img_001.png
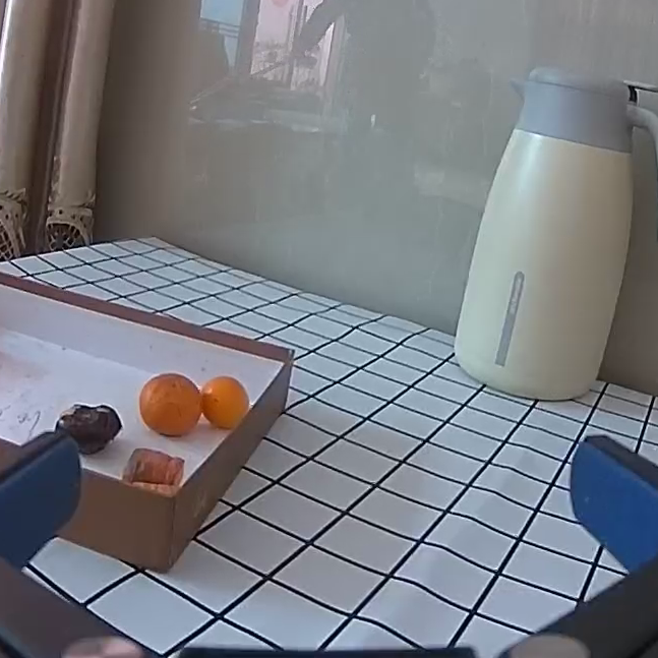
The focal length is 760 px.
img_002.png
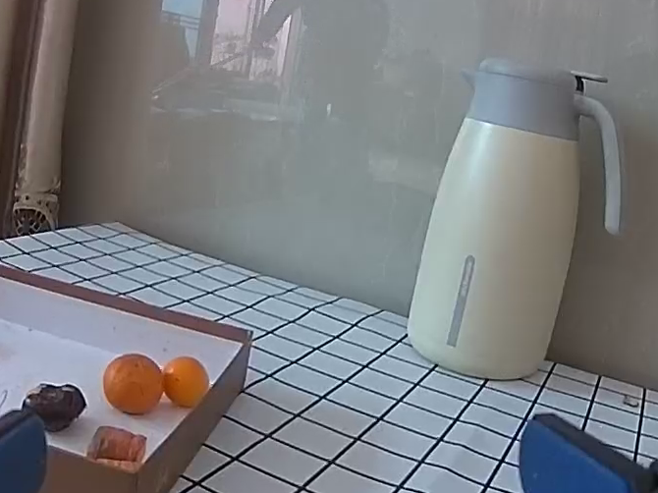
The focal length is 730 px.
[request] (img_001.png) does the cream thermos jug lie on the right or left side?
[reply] right
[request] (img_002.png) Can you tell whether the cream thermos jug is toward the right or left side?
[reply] right
